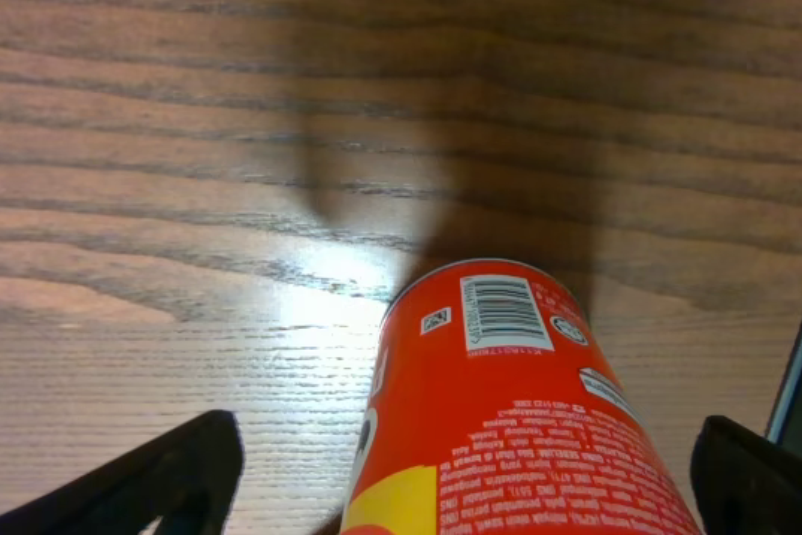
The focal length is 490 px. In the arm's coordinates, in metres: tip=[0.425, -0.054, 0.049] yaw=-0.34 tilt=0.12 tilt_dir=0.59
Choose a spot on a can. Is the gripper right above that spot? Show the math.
Can: at (505, 447)
Going straight down, the gripper lands at: (448, 312)
Offset right in the picture ~ 0.006 m
Offset up in the picture ~ 0.010 m (as if seen from straight overhead; perspective puts the point's pixel below the landing spot)
Picture right, in the arm's axes = (cos(yaw), sin(yaw)) = (cos(-0.34), sin(-0.34)) = (0.943, -0.333)
Picture up, in the arm's axes = (-sin(yaw), cos(yaw)) = (0.333, 0.943)
Move = offset right * picture right + offset up * picture up = 0.006 * (0.943, -0.333) + 0.010 * (0.333, 0.943) = (0.009, 0.007) m
Target = tip + move = (0.425, -0.054) + (0.009, 0.007) = (0.434, -0.047) m
Distance to move = sqrt(0.009**2 + 0.007**2) = 0.011 m
Lined up (within 0.02 m)? 0.011 < 0.02, so yes
